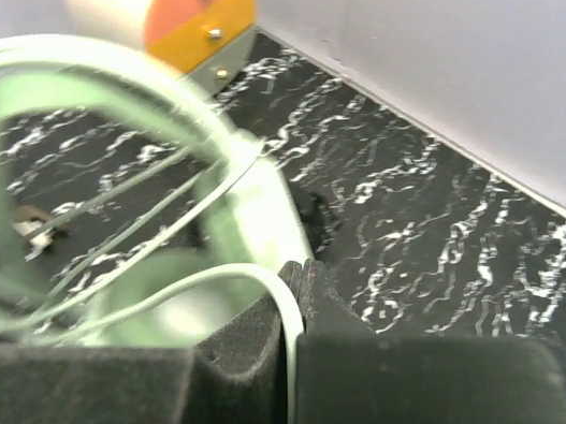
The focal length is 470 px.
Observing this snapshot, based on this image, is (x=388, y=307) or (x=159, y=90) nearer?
(x=159, y=90)

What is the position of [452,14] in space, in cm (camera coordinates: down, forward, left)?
(-29.0, 66.2, -24.9)

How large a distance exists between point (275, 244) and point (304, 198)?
0.409m

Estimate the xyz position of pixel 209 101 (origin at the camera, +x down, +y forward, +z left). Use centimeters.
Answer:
(-19.2, 82.7, 12.5)

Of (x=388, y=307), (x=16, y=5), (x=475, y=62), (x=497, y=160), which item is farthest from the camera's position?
(x=16, y=5)

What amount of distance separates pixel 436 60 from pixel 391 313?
408 millimetres

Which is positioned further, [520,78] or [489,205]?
[489,205]

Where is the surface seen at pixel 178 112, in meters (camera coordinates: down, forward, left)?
(-0.045, 0.217, 0.047)

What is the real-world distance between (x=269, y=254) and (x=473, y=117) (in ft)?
2.070

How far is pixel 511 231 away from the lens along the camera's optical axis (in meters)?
0.689

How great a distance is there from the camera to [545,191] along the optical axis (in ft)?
2.367

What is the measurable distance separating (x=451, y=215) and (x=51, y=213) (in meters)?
0.597

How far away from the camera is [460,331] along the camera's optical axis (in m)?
0.606

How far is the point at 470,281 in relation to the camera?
0.644 meters

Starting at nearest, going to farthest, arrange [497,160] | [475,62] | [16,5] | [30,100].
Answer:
[30,100]
[475,62]
[497,160]
[16,5]

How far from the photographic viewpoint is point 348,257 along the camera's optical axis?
0.666 metres

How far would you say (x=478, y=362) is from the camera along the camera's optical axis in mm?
32

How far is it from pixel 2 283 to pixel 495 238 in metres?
0.645

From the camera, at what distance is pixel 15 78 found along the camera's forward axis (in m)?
0.194

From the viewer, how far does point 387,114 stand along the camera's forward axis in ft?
2.679

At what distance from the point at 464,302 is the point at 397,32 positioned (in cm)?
44.0

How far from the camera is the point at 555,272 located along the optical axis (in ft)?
2.136

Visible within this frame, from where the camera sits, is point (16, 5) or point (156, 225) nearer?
point (156, 225)
